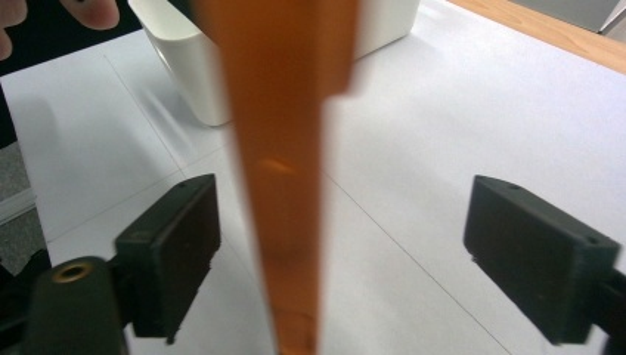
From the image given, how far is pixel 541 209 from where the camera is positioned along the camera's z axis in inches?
2.96

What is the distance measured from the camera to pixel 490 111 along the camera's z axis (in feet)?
0.958

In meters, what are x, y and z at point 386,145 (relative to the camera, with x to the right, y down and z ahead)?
(0.063, -0.027, 0.274)

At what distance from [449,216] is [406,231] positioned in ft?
0.112

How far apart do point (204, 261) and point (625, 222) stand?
0.920 ft

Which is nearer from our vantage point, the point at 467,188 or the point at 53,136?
the point at 467,188

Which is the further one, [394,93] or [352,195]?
[394,93]

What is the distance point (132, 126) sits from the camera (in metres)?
0.306

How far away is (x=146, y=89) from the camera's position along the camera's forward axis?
0.339 m

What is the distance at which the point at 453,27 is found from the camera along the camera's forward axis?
1.232ft

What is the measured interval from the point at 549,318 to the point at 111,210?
0.276m

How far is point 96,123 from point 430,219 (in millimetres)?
317

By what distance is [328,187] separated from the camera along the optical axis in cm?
25.3

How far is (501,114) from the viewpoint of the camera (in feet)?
0.947

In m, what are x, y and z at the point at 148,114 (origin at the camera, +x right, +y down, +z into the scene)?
(-0.161, -0.061, 0.315)

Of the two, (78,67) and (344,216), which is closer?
(344,216)

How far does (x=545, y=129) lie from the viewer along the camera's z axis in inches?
10.85
